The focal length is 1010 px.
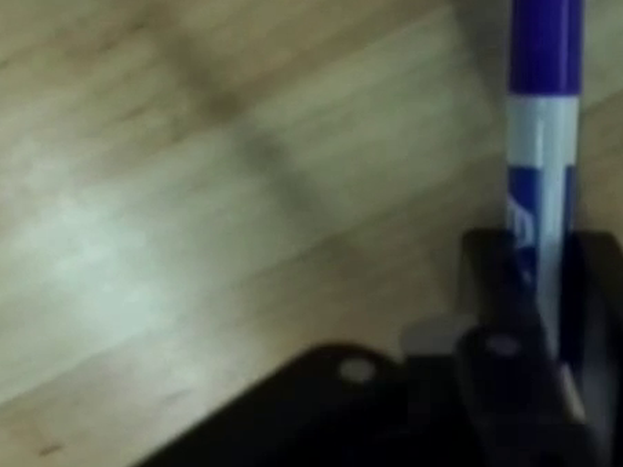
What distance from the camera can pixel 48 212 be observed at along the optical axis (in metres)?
0.17

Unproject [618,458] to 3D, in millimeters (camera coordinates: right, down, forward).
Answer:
(42, 31, 138)

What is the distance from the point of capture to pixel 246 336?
17.6cm

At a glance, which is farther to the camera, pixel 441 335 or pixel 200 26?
pixel 200 26

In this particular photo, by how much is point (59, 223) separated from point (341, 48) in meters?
0.06

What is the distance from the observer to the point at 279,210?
17.2 cm

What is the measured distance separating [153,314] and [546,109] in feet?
0.25

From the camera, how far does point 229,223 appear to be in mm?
173

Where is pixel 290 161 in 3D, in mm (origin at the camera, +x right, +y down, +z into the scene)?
(-3, -12, 171)

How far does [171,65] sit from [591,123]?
0.233ft

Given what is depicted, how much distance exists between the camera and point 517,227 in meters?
0.16

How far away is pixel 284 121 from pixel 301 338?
0.04 metres

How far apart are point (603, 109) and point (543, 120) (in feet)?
0.06

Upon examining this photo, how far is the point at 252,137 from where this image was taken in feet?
0.56

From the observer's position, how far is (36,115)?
172mm

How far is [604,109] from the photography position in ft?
0.55

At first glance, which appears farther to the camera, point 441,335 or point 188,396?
point 188,396

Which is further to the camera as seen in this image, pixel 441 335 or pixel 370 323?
pixel 370 323

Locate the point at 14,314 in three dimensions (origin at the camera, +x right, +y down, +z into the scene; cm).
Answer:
(-5.1, 1.4, 17.9)

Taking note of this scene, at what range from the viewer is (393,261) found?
6.76 inches
